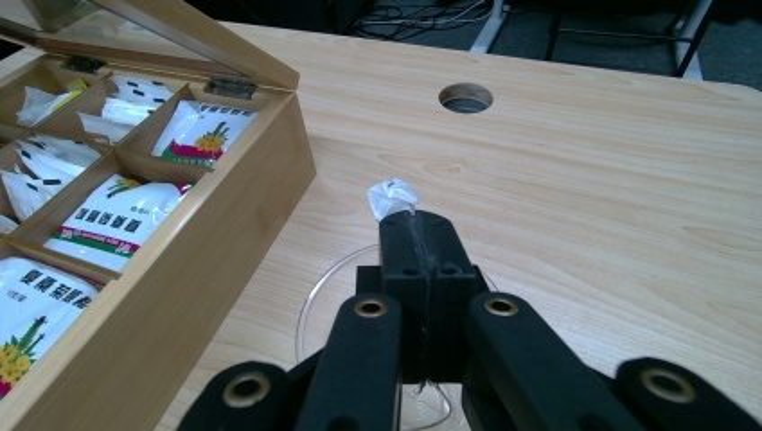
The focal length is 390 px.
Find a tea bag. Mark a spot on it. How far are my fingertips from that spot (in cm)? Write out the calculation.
Where the fingertips would meet: pixel (411, 238), depth ≈ 11.2 cm
Tea bag: pixel (392, 196), depth ≈ 14.8 cm
Ahead = object depth - fingertip depth = 14.8 - 11.2 = 3.6 cm
Right of the fingertips ≈ -0.4 cm
Down from the fingertips ≈ -1.4 cm
Distance = sqrt(ahead^2 + right^2 + down^2) = sqrt(3.6^2 + (-0.4)^2 + (-1.4)^2) = 3.9 cm
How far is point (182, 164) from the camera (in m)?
0.22
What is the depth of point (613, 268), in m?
0.24
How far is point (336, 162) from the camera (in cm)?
31.7
